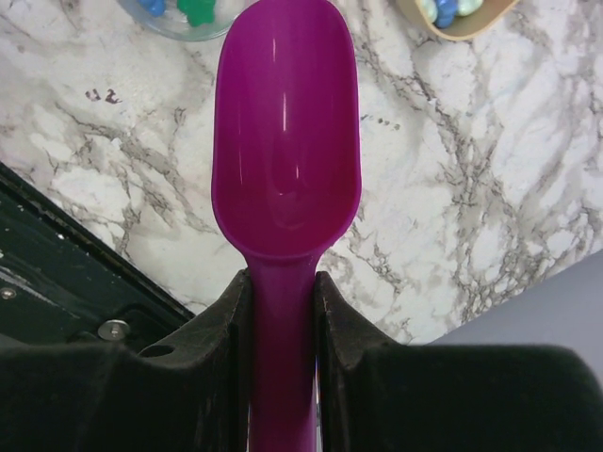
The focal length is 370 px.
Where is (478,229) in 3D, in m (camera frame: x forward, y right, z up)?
(0.444, 0.210, -0.001)

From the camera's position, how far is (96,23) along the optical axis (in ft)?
0.755

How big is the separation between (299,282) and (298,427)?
52 millimetres

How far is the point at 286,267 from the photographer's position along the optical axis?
4.99 inches

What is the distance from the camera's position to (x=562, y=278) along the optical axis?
567 millimetres

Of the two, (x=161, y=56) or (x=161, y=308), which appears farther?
(x=161, y=308)

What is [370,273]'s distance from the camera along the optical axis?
44.0 centimetres

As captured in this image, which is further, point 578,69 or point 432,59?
point 578,69

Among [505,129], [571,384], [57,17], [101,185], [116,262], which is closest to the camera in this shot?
[571,384]

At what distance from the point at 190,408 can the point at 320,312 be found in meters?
0.050

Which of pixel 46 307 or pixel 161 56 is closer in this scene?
pixel 161 56

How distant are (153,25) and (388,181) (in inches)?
9.35

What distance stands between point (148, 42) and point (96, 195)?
0.127 m

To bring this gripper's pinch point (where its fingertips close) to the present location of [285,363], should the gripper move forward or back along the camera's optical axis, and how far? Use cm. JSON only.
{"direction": "back", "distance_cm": 2.3}

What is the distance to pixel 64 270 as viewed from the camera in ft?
1.074

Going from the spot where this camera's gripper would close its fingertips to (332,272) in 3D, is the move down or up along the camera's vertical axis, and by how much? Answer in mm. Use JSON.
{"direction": "down", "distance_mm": 31}

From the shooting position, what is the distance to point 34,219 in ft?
0.965

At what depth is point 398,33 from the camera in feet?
0.929

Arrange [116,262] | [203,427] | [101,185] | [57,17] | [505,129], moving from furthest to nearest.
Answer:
[505,129]
[116,262]
[101,185]
[57,17]
[203,427]

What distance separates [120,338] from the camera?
38.5 cm

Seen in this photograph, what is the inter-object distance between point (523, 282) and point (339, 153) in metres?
0.513

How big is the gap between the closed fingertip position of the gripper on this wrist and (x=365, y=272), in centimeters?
29.9

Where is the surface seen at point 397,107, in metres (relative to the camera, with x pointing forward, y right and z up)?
(0.320, 0.081, 0.105)

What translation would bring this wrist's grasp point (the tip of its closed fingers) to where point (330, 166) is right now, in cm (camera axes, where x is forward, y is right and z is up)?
(0.2, 1.6, 4.5)

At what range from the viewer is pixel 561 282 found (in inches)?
22.29

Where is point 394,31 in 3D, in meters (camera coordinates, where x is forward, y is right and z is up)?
(0.281, 0.069, 0.152)

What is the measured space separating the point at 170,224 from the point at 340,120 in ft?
0.747
